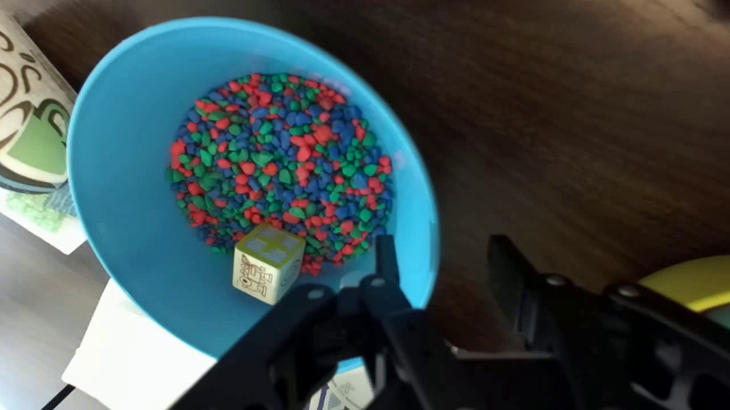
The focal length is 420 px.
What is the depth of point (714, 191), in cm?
19.5
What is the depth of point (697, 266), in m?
0.194
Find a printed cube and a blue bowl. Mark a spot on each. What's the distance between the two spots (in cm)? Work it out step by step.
Printed cube: at (267, 263), depth ≈ 22.0 cm
Blue bowl: at (125, 142), depth ≈ 21.0 cm
Gap across the image ≈ 9.2 cm
Depth gap = 22.0 - 21.0 = 1.0 cm
Distance = √(gap across the image² + depth gap²) = √(9.2² + 1.0²) = 9.3 cm
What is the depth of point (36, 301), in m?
0.359
